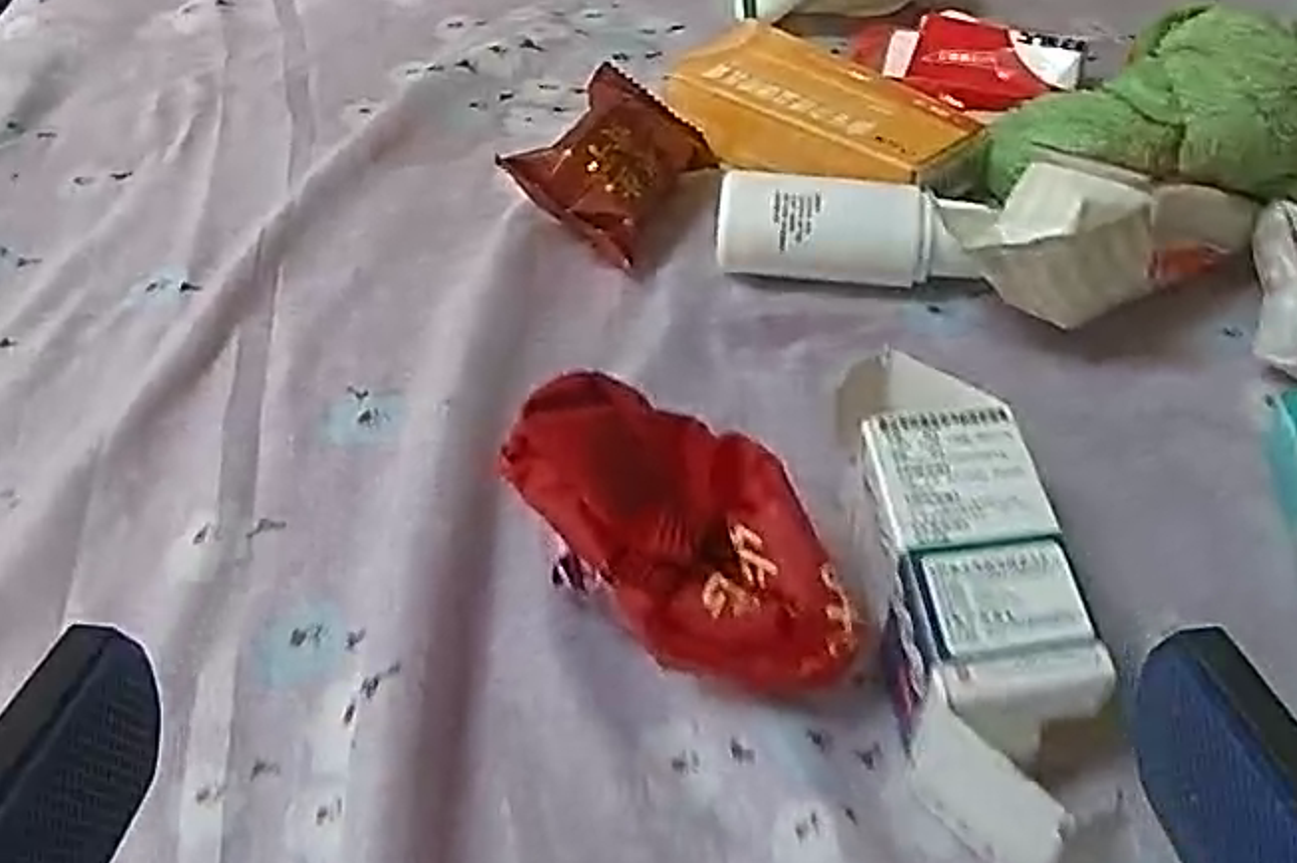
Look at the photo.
Would you be wrong to say the green cloth at pixel (1248,104) is in neither the centre nor the left of the picture? Format: JSON
=> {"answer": "no"}
As a diptych made by cutting this image in two, which panel omits the green cloth at pixel (1248,104), right or left? Format: JSON
=> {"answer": "left"}
